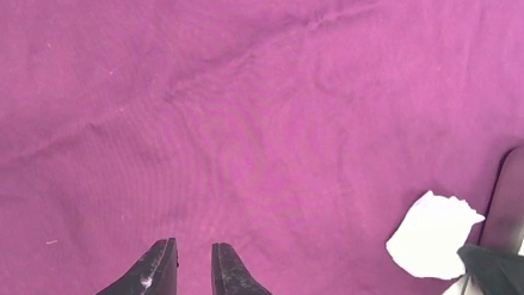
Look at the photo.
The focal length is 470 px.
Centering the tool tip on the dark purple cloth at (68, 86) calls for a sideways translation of 82 millimetres to the left.
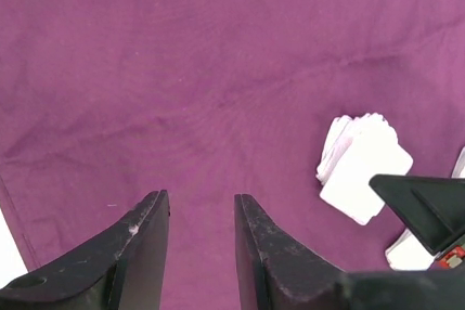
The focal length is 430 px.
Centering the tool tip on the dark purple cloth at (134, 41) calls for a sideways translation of 56 millimetres to the left.
